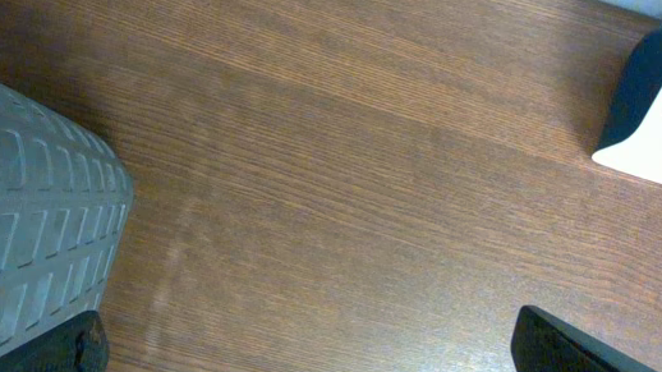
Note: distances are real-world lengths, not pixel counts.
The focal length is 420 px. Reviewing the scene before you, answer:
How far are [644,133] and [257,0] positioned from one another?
1.069 ft

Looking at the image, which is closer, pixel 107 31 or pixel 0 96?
pixel 0 96

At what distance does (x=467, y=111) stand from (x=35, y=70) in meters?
0.376

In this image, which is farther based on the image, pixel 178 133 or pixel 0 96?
pixel 178 133

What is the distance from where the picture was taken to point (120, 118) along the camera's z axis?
0.347 metres

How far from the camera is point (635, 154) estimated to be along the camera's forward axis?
33.9 cm

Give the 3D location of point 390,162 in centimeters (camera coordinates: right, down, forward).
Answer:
(5.1, -2.0, 36.3)

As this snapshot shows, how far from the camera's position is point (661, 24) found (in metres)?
0.346

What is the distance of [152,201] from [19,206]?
17.8 centimetres

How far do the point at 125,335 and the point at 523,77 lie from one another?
0.411 metres

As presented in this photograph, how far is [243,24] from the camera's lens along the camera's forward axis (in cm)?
35.6

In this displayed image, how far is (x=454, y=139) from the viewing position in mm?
368

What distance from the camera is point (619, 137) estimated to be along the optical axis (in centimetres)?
34.0

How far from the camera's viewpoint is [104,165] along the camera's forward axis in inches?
10.88

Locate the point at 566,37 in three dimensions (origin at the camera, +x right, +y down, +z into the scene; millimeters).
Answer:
(210, -132, 377)

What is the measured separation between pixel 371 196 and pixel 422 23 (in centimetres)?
15.9

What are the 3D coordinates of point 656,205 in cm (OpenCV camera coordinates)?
(29.0, 1.7, 38.0)

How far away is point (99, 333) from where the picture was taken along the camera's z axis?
0.092 metres

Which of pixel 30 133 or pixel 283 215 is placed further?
pixel 283 215

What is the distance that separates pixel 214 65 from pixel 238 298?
0.659 feet

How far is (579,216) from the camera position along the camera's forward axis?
37.4 cm
